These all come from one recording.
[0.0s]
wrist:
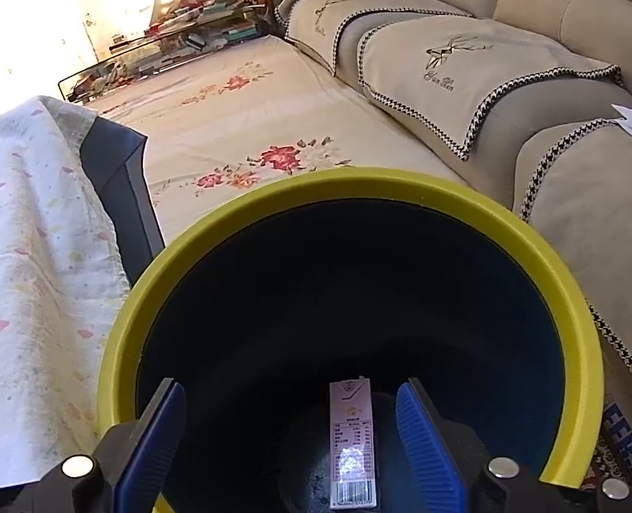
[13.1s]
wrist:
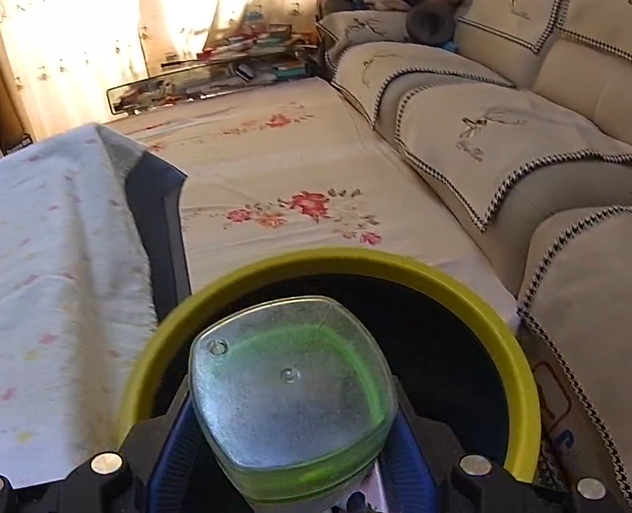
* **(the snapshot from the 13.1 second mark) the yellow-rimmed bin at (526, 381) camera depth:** 19.6 centimetres
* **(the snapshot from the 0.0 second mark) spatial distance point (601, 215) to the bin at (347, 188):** 51.8 centimetres
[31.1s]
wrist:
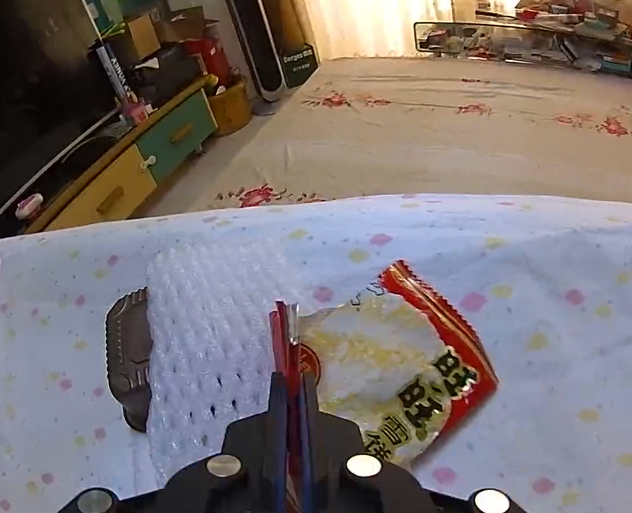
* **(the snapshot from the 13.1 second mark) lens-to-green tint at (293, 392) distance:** 9.6 centimetres
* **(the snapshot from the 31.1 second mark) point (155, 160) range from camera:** 164.4 centimetres
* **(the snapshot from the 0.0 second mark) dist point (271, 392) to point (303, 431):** 7.0 centimetres
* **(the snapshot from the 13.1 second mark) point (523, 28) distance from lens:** 129.0 centimetres
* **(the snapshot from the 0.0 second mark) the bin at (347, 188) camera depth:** 24.2 centimetres
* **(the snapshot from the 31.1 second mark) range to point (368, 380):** 13.3 centimetres
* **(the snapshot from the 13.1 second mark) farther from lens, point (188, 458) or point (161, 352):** point (161, 352)
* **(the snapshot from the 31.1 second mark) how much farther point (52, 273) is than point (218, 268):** 8.9 centimetres
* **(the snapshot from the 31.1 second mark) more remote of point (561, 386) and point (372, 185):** point (372, 185)
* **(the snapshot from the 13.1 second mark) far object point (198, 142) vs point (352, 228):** point (198, 142)
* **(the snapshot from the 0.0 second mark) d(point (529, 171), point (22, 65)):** 276.2 centimetres
